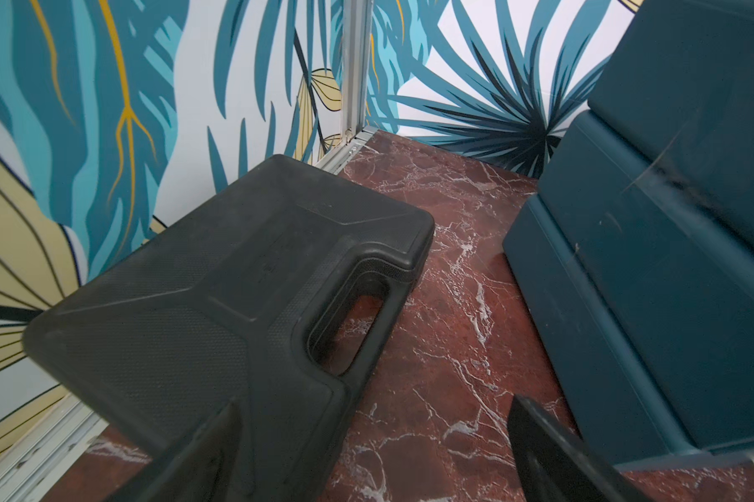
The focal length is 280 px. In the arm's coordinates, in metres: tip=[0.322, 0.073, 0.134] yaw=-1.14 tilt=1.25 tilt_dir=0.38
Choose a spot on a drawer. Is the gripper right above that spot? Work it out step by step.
Drawer: pixel (669, 260)
Going straight down, the gripper lands at: (345, 474)
Gap right in the image ~ 0.161 m
Gap up in the image ~ 0.072 m
Image right, in the arm's axes = (cos(yaw), sin(yaw)) = (cos(-1.14), sin(-1.14)) = (0.418, -0.909)
Image up, in the arm's axes = (-sin(yaw), cos(yaw)) = (0.909, 0.418)
Move = gap right * image right + gap up * image up = 0.161 * (0.418, -0.909) + 0.072 * (0.909, 0.418) = (0.133, -0.116) m
Target = tip + move = (0.322, 0.073) + (0.133, -0.116) = (0.455, -0.043) m
Distance to move = sqrt(0.133**2 + (-0.116)**2) = 0.176 m
Lined up (within 0.02 m)? 0.176 >= 0.02, so no
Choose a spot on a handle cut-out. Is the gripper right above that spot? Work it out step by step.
Handle cut-out: pixel (346, 331)
Going straight down, the gripper lands at: (345, 474)
Gap right in the image ~ -0.006 m
Gap up in the image ~ 0.094 m
Image right, in the arm's axes = (cos(yaw), sin(yaw)) = (cos(-1.14), sin(-1.14)) = (0.418, -0.909)
Image up, in the arm's axes = (-sin(yaw), cos(yaw)) = (0.909, 0.418)
Move = gap right * image right + gap up * image up = -0.006 * (0.418, -0.909) + 0.094 * (0.909, 0.418) = (0.083, 0.045) m
Target = tip + move = (0.322, 0.073) + (0.083, 0.045) = (0.405, 0.118) m
Distance to move = sqrt(0.083**2 + 0.045**2) = 0.094 m
Lined up (within 0.02 m)? 0.094 >= 0.02, so no
